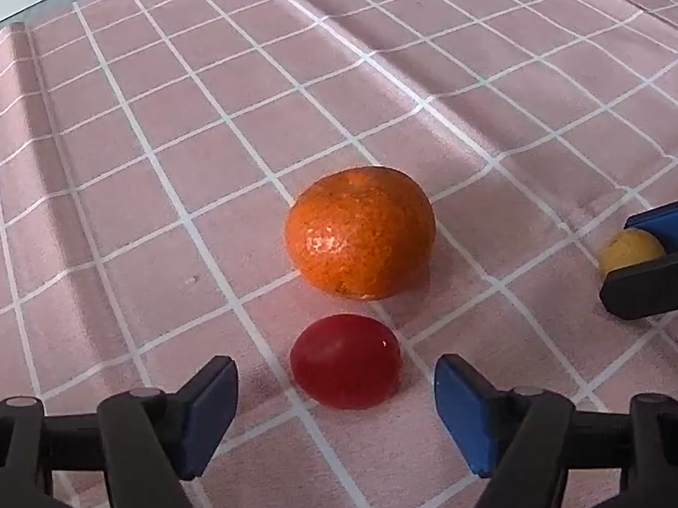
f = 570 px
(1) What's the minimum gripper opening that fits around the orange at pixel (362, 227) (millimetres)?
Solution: ~47 millimetres
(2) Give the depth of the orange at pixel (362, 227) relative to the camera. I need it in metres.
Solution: ~0.17 metres
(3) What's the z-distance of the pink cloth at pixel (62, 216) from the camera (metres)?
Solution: ~0.22 metres
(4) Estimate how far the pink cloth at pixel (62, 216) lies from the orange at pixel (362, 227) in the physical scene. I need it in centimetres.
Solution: ~14 centimetres
